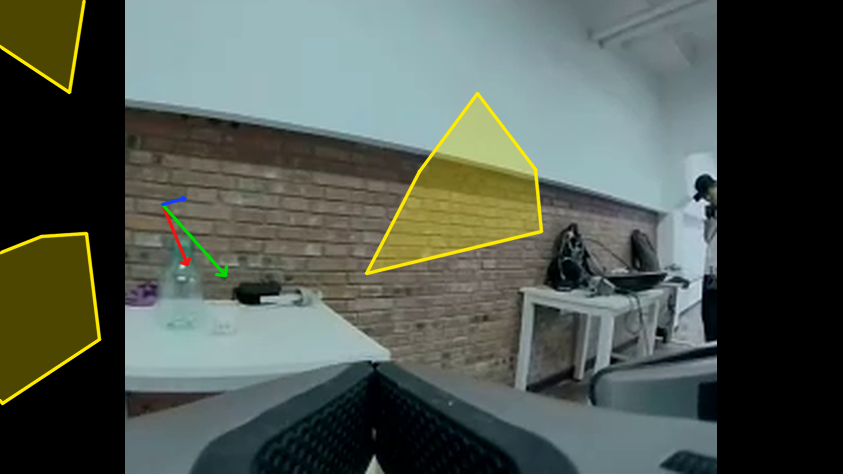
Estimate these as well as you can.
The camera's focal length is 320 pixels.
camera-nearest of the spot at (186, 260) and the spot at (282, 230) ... the spot at (186, 260)
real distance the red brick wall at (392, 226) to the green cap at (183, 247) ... 81.4 centimeters
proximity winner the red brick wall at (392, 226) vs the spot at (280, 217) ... the spot at (280, 217)
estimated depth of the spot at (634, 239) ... 263.8 centimeters
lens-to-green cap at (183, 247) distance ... 62.5 centimeters
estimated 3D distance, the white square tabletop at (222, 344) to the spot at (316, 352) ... 19.1 centimeters
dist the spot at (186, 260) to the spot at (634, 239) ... 312.1 centimeters
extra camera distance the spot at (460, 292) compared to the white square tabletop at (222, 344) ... 99.7 centimeters
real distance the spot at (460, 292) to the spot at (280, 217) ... 90.2 centimeters
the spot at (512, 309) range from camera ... 177.4 centimeters
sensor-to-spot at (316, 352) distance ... 60.1 centimeters
